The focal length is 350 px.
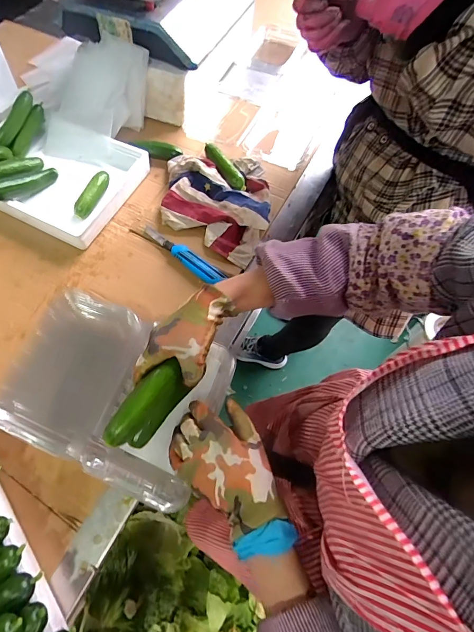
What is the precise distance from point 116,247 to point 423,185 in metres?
0.534

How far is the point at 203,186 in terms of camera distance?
683 millimetres

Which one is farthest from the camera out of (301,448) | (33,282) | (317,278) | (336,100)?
(336,100)

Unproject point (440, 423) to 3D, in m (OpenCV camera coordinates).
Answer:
(0.111, 0.061, 0.236)

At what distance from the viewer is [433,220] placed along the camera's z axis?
0.352 m

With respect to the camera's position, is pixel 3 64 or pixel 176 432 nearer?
pixel 176 432

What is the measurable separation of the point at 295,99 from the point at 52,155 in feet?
2.300

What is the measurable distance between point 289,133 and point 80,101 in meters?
0.624

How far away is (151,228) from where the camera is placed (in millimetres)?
664

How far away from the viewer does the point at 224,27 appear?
3.594 feet

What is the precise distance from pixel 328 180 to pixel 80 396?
693 millimetres

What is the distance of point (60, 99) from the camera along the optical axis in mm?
756

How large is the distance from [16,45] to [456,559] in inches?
54.31

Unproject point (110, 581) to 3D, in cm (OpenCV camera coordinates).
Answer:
(-28.6, 56.5, 73.9)

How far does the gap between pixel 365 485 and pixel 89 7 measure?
923 millimetres

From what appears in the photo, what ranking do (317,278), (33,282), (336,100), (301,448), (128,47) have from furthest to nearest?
(336,100) → (128,47) → (33,282) → (301,448) → (317,278)

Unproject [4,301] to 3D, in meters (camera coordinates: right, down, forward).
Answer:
(-0.425, -0.028, 0.553)

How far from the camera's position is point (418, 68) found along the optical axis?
1.445ft

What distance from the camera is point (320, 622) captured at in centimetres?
31.6

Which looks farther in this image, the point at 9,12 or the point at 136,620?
the point at 9,12

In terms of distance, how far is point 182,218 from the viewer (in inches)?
26.03

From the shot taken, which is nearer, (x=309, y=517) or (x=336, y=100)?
(x=309, y=517)

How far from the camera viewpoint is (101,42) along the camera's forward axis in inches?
26.67
